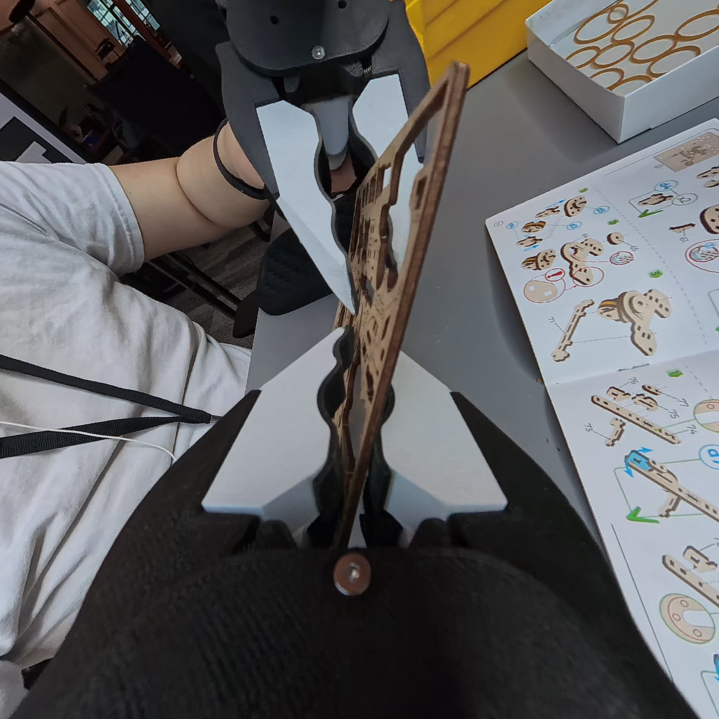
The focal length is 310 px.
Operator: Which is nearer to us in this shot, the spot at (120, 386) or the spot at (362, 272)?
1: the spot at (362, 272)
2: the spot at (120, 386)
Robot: 1: the spot at (362, 272)
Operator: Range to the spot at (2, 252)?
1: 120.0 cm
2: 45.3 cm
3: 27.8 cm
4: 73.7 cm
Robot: 3: 27.8 cm
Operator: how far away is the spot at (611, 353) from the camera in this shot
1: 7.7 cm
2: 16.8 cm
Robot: 2: 16.8 cm
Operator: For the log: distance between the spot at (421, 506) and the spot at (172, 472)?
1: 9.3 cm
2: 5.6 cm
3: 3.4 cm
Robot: 2: 5.6 cm
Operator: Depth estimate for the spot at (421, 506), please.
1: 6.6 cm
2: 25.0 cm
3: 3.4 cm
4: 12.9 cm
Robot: 1: 6.6 cm
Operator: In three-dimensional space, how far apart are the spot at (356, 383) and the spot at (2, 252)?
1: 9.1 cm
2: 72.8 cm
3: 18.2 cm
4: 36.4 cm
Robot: 4: 36.4 cm
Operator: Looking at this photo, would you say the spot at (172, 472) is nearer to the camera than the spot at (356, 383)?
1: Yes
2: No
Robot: 1: Yes
